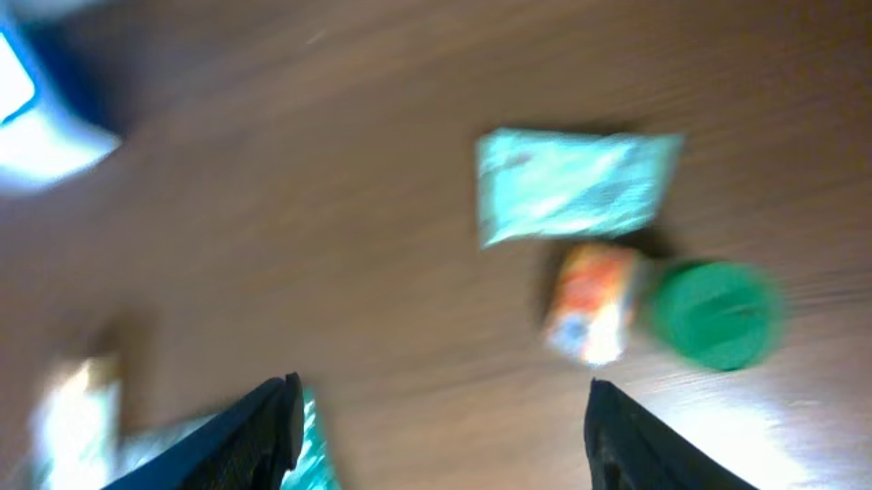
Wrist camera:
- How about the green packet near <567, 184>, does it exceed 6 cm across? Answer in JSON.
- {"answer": true}
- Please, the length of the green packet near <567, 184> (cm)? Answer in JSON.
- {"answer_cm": 14.2}
